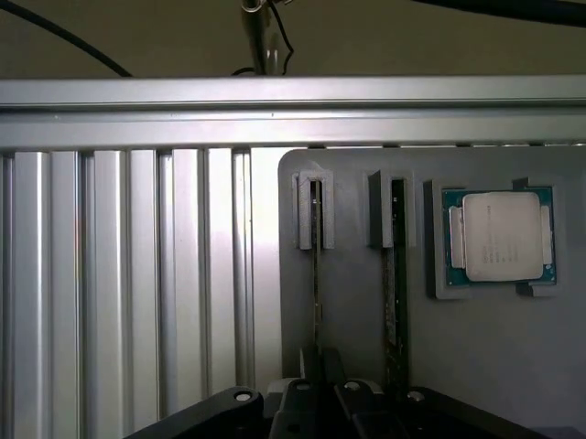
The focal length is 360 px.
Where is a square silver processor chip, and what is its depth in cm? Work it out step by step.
Location: (504, 238)
Edges: (501, 192), (504, 281)
Size in the image = √((504 − 501)² + (281 − 192)²) = 89 px
Actual size ≈ 4.2 cm
Distance from the camera = focal length × actual size ÷ size in the image = 360 × 4.2 ÷ 89 = 17.0 cm
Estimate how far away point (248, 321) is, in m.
0.188
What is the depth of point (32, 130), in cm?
18.3
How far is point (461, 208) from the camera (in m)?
0.169
